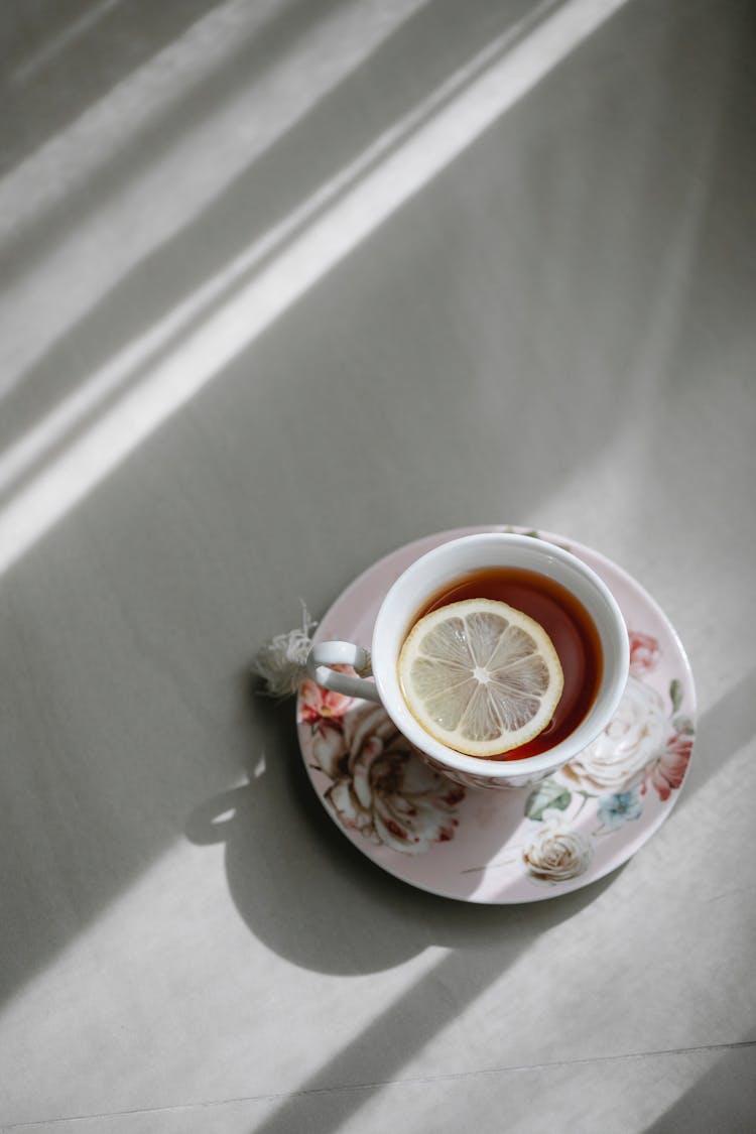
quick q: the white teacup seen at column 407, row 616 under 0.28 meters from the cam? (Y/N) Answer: N
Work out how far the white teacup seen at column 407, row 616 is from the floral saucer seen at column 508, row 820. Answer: 0.086 meters
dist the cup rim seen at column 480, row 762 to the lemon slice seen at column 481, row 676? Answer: 0.034 meters
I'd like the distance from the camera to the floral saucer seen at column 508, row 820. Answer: 0.571 meters
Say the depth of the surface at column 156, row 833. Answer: 0.610 meters
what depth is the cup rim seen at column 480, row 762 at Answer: 0.531 meters
